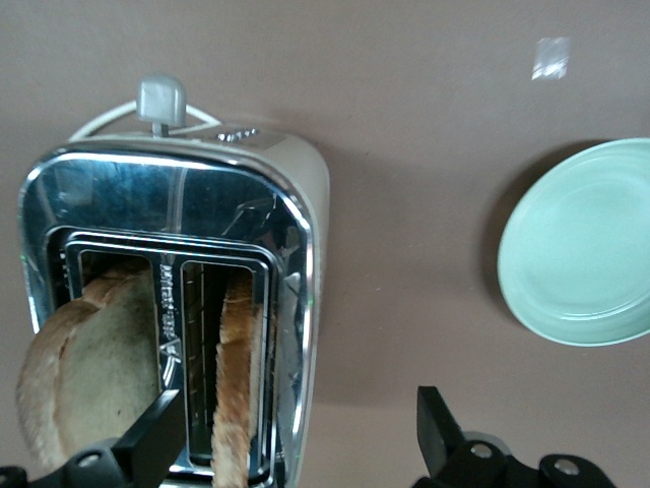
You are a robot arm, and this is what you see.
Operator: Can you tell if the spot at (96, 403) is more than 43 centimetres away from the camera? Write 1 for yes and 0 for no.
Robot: 0
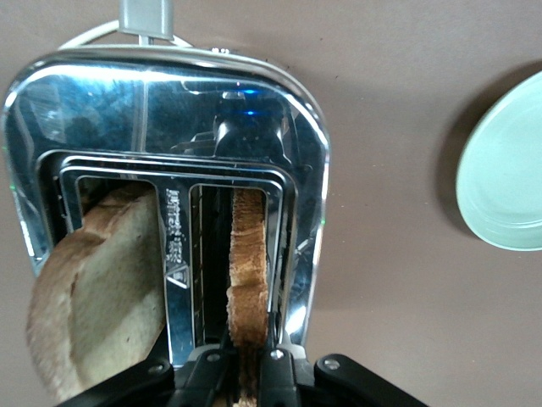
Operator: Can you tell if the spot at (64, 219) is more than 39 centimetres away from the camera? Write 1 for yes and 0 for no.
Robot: 0
